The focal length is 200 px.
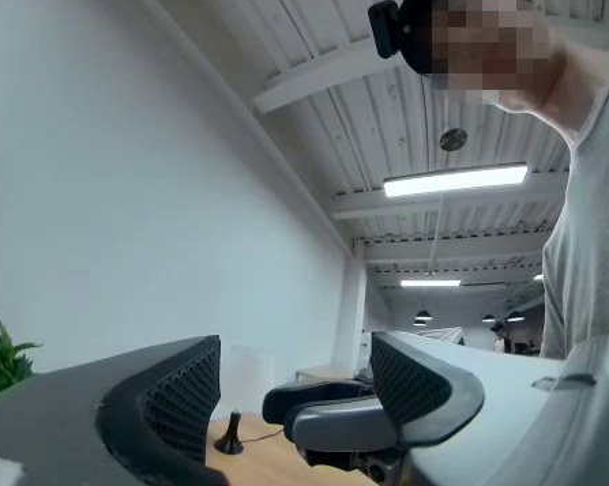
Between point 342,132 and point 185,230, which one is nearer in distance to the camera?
point 185,230

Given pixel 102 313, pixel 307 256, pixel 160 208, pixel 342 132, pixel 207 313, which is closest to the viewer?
pixel 102 313

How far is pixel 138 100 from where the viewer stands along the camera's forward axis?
2.411 feet

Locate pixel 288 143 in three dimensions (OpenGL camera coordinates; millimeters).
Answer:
(-135, 871, -1672)

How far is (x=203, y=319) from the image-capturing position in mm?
1077

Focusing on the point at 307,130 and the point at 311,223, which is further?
the point at 311,223

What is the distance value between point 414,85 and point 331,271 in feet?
6.862

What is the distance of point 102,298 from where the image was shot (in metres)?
0.646

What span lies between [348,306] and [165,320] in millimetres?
2327

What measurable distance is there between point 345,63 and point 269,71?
0.656 meters

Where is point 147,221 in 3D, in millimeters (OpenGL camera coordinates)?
(-760, 96, -839)

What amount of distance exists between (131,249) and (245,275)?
2.432ft

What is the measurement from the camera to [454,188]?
1343 mm

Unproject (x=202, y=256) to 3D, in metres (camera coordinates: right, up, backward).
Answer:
(-0.583, -0.085, -1.097)

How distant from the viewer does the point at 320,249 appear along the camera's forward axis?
91.98 inches

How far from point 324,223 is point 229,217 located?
1323mm

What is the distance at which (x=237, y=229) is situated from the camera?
1.324 meters

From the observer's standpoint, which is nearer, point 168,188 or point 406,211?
point 168,188

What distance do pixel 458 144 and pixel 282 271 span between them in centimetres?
158.3

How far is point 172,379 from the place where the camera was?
6.6 cm

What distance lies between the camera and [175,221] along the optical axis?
96.2 cm

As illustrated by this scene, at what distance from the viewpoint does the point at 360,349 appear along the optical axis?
286.2 centimetres

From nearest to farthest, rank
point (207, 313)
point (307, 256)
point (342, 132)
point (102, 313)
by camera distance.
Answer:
point (102, 313) → point (207, 313) → point (342, 132) → point (307, 256)
